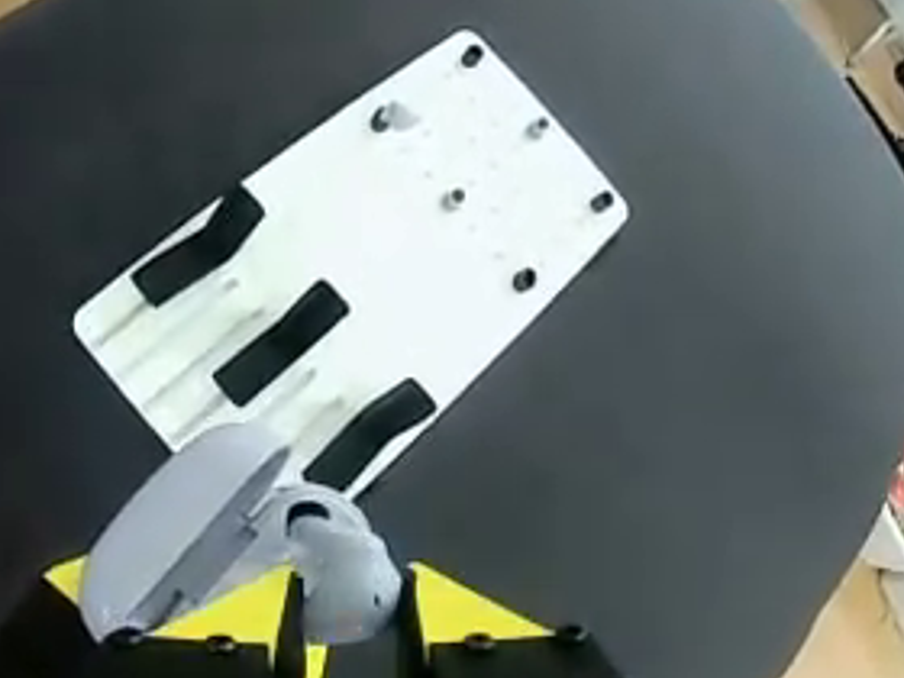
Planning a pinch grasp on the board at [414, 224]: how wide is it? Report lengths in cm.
It measures about 15.9 cm.

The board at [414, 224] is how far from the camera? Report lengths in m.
It's roughly 0.370 m from the lens.

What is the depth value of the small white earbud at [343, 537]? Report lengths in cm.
I'd estimate 11.4 cm.

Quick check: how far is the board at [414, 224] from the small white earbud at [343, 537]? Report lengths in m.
0.274 m or so.

